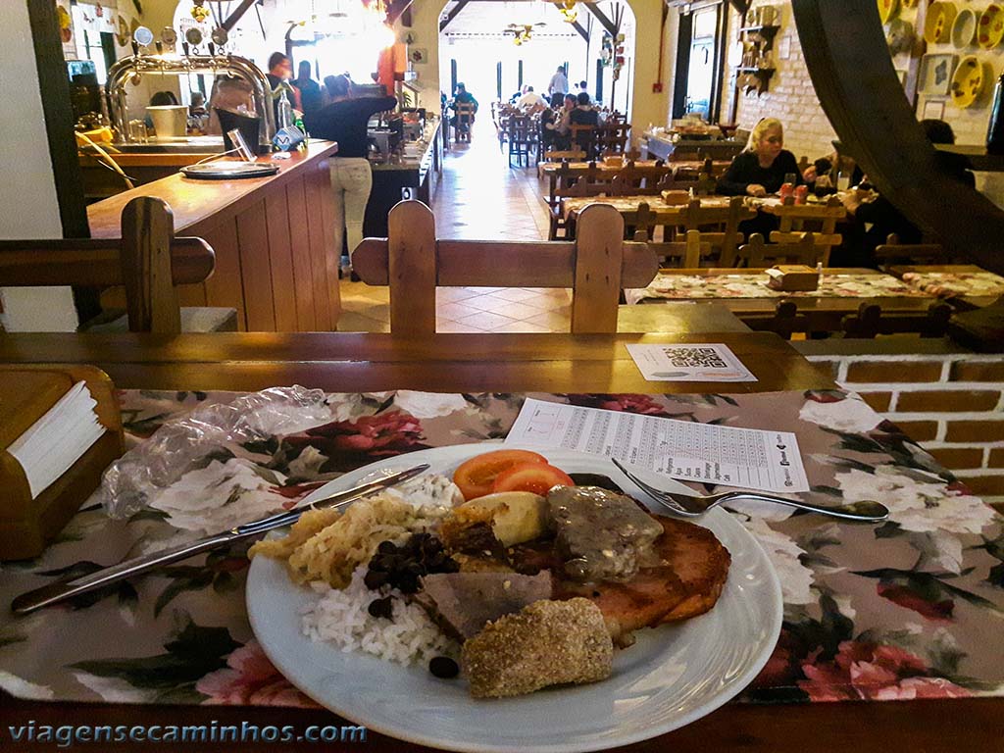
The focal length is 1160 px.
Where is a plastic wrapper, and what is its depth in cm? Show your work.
Pixel: (206, 441)
Endpoints: (95, 493), (321, 390)
Apparent span = √((321 − 95)² + (493 − 390)²) = 248 px
Actual span ≈ 14.9 cm
Distance from the camera = focal length × actual span ÷ apparent span = 1160 × 14.9 ÷ 248 = 69.7 cm
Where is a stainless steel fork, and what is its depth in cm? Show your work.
Pixel: (715, 500)
Endpoints: (615, 464), (887, 514)
Apparent span = √((887 − 615)² + (514 − 464)²) = 277 px
Actual span ≈ 14.6 cm
Distance from the camera = focal length × actual span ÷ apparent span = 1160 × 14.6 ÷ 277 = 61.1 cm
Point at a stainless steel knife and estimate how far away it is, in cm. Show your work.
Pixel: (194, 547)
Endpoints: (10, 608), (426, 469)
Apparent span = √((426 − 10)² + (608 − 469)²) = 439 px
Actual span ≈ 21.0 cm
Distance from the camera = focal length × actual span ÷ apparent span = 1160 × 21.0 ÷ 439 = 55.5 cm
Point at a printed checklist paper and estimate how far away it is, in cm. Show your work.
Pixel: (666, 446)
Endpoints: (518, 419), (804, 470)
Apparent span = √((804 − 518)² + (470 − 419)²) = 291 px
Actual span ≈ 17.7 cm
Distance from the camera = focal length × actual span ÷ apparent span = 1160 × 17.7 ÷ 291 = 70.6 cm
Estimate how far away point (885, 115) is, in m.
0.903
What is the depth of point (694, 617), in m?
0.519
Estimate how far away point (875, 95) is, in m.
0.888
